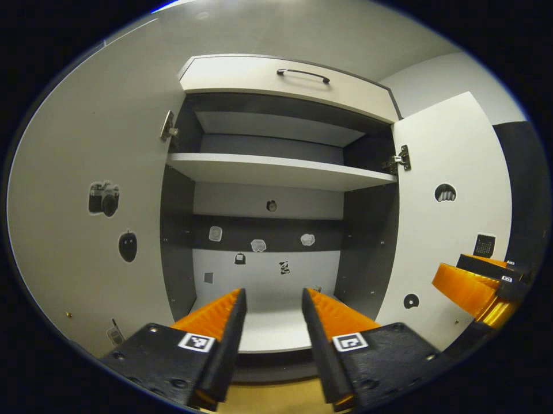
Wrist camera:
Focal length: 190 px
Pixel x=324, y=319 has a depth from the camera of 85 millimetres.
Pixel x=244, y=91 has a depth from the camera of 282 millimetres.
Pixel x=402, y=196 has a depth from the camera of 319 millimetres.
Pixel x=259, y=286 has a depth from the camera of 517 millimetres.
